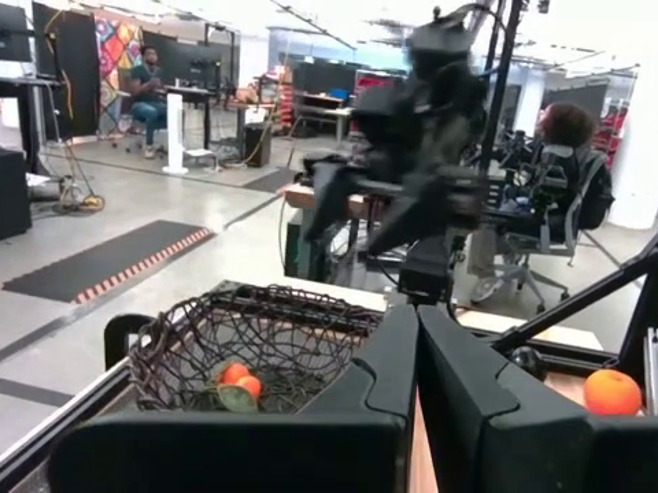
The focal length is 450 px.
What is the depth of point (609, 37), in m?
4.615
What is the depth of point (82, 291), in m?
2.446
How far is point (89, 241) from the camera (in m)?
3.089
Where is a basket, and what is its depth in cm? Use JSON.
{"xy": [280, 329], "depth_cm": 74.9}
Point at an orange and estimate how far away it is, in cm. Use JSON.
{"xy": [613, 392], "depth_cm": 62.9}
